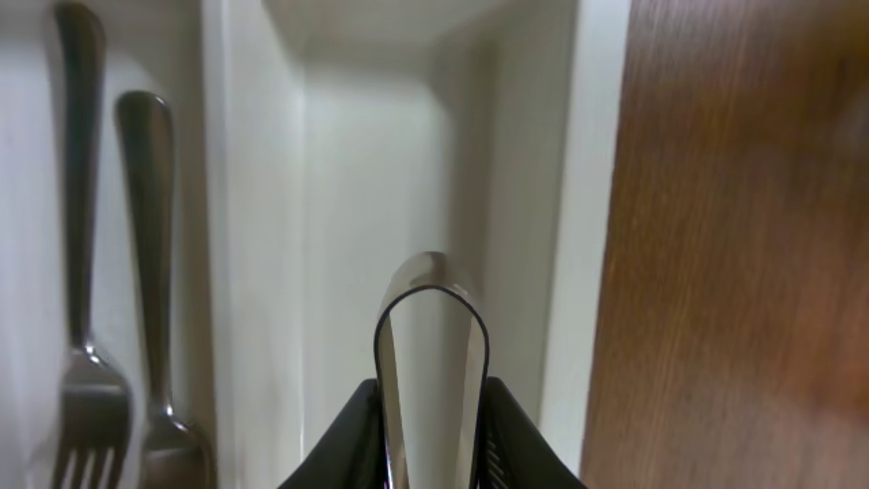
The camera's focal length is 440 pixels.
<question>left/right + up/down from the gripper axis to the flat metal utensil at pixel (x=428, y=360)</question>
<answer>left by 0.003 m and down by 0.049 m</answer>
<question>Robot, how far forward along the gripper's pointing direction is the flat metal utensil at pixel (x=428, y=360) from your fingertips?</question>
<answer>0.071 m</answer>
